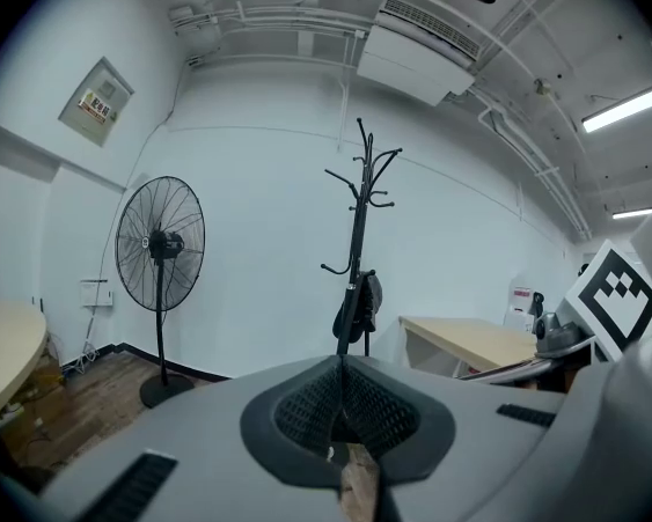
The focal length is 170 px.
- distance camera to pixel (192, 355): 1.19 metres
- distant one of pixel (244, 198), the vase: Not in view
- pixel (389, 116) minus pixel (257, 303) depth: 0.20 metres
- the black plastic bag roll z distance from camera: Not in view
